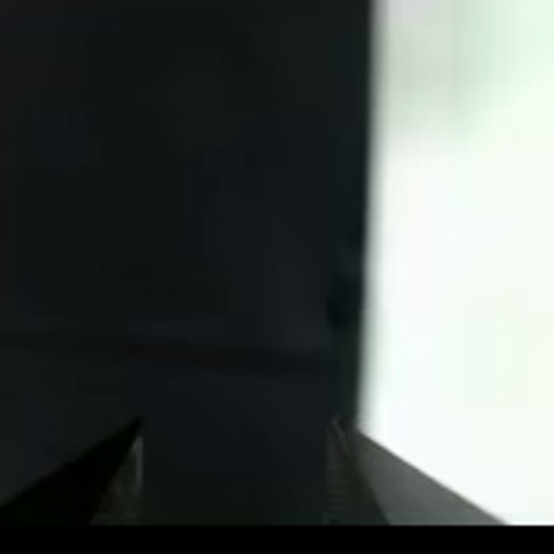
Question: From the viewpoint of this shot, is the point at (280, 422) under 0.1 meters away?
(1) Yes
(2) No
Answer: (2)

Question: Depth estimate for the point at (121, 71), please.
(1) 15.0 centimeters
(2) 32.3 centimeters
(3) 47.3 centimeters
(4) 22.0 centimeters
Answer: (4)

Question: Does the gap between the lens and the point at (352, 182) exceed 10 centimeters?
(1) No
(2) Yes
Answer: (2)

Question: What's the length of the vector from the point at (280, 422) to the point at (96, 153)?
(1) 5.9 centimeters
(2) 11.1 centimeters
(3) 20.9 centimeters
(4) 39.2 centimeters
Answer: (2)

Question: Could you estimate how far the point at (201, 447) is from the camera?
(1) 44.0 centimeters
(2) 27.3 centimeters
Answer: (2)

